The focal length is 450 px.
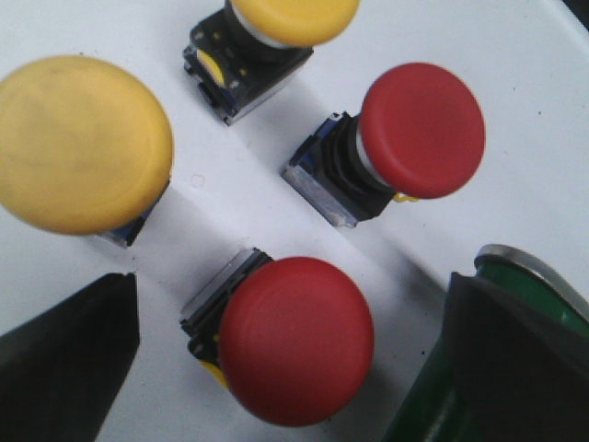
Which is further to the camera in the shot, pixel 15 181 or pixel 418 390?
pixel 418 390

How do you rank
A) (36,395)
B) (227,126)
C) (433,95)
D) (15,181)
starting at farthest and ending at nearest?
(227,126)
(433,95)
(15,181)
(36,395)

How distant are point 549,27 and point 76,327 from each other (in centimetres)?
27.8

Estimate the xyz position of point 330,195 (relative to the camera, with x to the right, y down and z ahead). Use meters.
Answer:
(0.013, -0.002, 0.169)

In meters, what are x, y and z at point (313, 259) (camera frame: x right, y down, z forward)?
(0.005, 0.015, 0.112)

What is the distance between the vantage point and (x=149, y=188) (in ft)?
0.324

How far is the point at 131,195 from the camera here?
9.7cm

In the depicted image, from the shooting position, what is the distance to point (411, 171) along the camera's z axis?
4.75 inches

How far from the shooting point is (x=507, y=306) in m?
0.084

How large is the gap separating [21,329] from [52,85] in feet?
0.163

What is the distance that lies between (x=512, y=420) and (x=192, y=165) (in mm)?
136

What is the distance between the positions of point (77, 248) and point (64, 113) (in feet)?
0.264

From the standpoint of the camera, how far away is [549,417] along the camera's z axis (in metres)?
0.071

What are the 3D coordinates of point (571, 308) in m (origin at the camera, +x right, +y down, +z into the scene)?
(0.084, 0.033, 0.138)

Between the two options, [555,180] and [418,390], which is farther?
[555,180]

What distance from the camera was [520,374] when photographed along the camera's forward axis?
7.8 cm

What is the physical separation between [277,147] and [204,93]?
3.7 cm

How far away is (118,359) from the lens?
91 mm

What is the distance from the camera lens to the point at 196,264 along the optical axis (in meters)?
0.173

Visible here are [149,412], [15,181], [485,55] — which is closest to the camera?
[15,181]

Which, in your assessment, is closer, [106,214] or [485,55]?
[106,214]

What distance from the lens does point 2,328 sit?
5.88 inches
